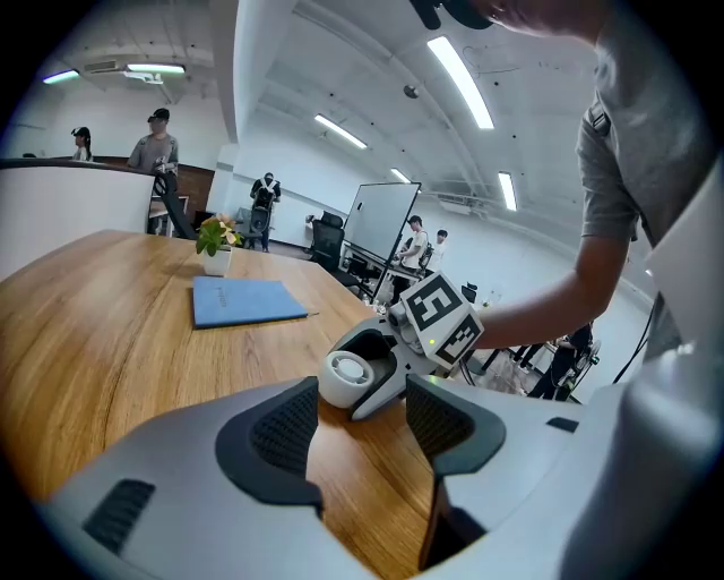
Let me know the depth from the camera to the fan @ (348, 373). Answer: The depth of the fan @ (348, 373) is 0.19 m.
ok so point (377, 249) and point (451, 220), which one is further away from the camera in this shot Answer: Comparing point (451, 220) and point (377, 249), the more distant object is point (451, 220).
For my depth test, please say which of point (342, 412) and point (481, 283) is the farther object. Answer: Of point (342, 412) and point (481, 283), the one farther from the camera is point (481, 283).
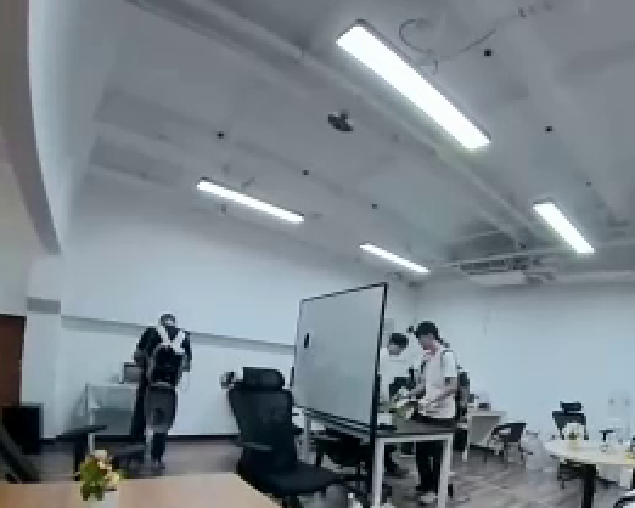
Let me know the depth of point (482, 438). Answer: The depth of point (482, 438) is 4.31 m.
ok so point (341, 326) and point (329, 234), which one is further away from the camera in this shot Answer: Comparing point (329, 234) and point (341, 326), the more distant object is point (329, 234).
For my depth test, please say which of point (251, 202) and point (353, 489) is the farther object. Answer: Of point (251, 202) and point (353, 489), the one farther from the camera is point (251, 202).
